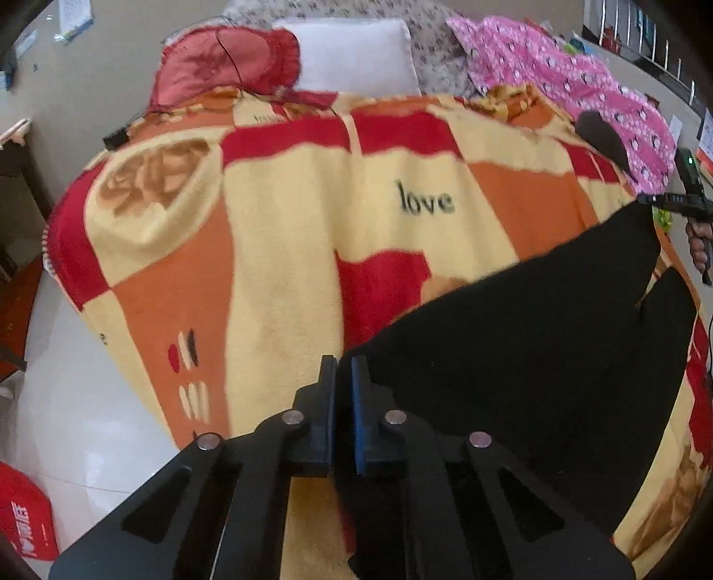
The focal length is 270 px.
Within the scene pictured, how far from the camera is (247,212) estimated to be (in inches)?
6.90

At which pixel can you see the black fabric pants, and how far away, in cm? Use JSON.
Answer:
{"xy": [526, 357], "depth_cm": 12.4}

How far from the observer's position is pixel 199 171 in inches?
8.98

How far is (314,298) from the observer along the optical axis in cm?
14.8

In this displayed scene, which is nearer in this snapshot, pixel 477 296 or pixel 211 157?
pixel 477 296

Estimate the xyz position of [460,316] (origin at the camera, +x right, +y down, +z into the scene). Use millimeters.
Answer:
(64, 14, 138)

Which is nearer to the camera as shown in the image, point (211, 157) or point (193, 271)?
point (211, 157)

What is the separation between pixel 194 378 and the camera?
0.24 m

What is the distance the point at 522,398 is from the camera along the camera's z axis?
0.11 metres

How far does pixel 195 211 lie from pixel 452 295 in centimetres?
25.1

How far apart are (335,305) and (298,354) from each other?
33 mm

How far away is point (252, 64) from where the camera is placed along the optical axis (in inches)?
19.17

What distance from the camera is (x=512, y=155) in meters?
0.25

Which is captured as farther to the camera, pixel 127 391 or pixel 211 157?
pixel 127 391

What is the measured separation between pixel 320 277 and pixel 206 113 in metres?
0.53

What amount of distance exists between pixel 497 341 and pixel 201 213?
0.919 feet

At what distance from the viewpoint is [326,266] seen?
0.518 feet

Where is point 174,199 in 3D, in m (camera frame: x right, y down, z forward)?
(-0.196, -0.108, 0.264)
